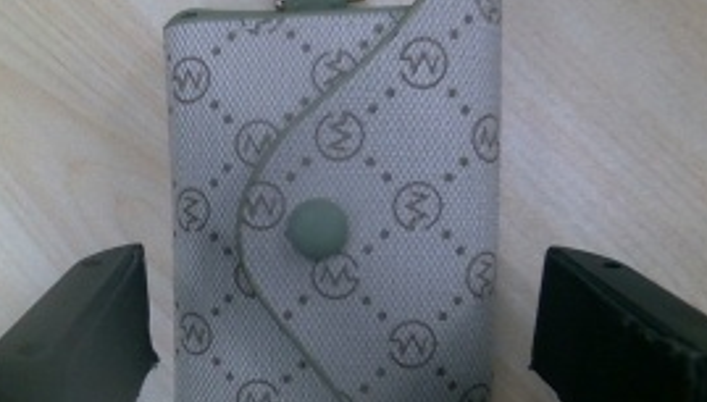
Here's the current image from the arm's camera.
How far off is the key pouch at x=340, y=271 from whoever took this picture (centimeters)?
10.1
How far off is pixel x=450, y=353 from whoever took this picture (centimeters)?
10.3
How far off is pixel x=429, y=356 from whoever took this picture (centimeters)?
10.2
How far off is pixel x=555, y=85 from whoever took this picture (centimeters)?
12.6
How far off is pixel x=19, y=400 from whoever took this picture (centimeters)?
5.9
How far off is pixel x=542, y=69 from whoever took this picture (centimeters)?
12.6
